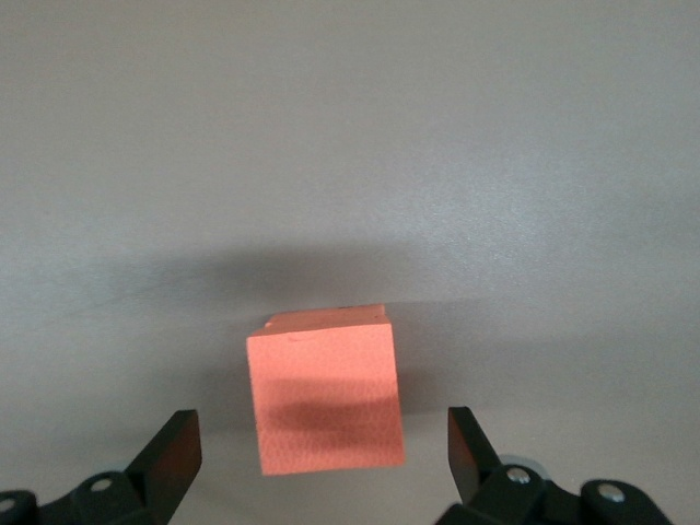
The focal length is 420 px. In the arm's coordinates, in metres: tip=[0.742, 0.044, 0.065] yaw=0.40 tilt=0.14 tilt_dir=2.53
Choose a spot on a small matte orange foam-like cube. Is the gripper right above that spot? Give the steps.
Small matte orange foam-like cube: pixel (322, 363)
Where the gripper would land: (327, 411)
Error right in the image: about -0.003 m
Error up in the image: about 0.020 m
Image right, in the arm's axes = (cos(yaw), sin(yaw)) = (cos(0.40), sin(0.40)) = (0.921, 0.389)
Image up, in the arm's axes = (-sin(yaw), cos(yaw)) = (-0.389, 0.921)
Move = error right * image right + error up * image up = -0.003 * (0.921, 0.389) + 0.020 * (-0.389, 0.921) = (-0.011, 0.017) m
Target = tip + move = (0.742, 0.044) + (-0.011, 0.017) = (0.731, 0.061) m
Distance to move = sqrt((-0.011)^2 + 0.017^2) = 0.02025 m
Lined up (within 0.02 m)? 0.02025 >= 0.02, so no
